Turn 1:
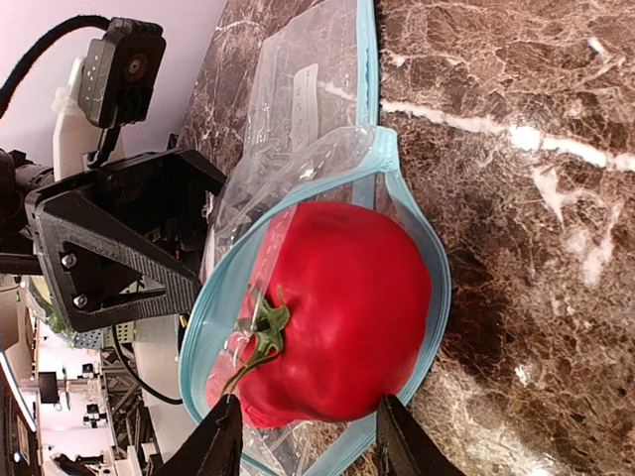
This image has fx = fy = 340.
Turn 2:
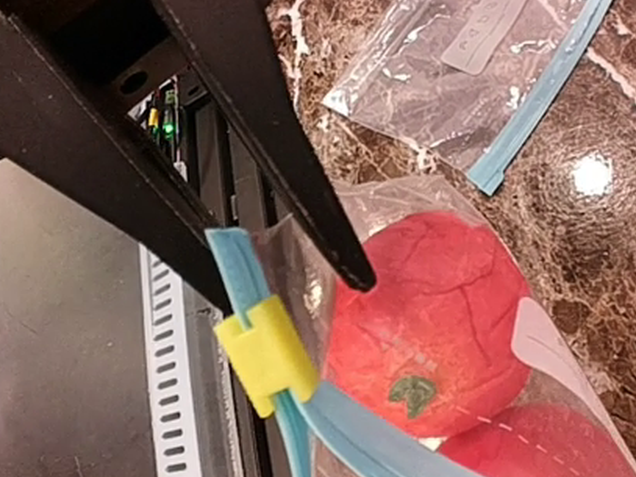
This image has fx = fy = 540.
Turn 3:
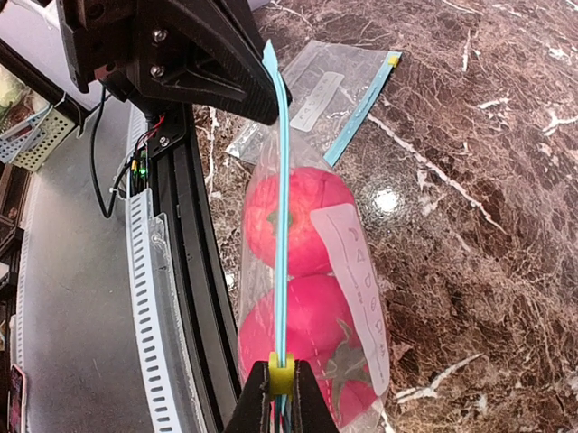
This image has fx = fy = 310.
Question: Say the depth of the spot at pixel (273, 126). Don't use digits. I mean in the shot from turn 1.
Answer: Twenty-four centimetres.

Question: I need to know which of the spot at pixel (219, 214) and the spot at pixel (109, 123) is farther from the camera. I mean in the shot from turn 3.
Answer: The spot at pixel (109, 123).

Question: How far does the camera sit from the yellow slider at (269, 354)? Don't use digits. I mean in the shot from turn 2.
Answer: Eight centimetres.

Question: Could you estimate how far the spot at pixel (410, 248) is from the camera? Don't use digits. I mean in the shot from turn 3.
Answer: Twenty-three centimetres.

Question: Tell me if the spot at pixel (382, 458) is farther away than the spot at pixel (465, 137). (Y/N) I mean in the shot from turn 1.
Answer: N.

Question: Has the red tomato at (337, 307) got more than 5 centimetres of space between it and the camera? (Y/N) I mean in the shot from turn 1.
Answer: Y.

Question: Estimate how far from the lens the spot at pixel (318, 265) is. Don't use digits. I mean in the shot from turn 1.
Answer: Nine centimetres.

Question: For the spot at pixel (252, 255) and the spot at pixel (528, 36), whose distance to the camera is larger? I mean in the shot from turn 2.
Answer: The spot at pixel (528, 36).

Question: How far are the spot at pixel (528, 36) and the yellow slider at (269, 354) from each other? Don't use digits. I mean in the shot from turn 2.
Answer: Twenty-six centimetres.

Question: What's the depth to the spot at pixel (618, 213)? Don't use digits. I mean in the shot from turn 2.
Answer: Twenty-two centimetres.

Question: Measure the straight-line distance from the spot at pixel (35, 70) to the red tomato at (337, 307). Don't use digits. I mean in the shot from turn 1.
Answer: Fifty-four centimetres.

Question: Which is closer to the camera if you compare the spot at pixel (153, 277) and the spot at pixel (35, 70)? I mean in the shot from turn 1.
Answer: The spot at pixel (153, 277).

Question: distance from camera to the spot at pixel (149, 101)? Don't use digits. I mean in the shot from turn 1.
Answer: Sixteen centimetres.

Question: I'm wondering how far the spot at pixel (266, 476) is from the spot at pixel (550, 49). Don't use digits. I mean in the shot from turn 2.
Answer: Twenty-eight centimetres.

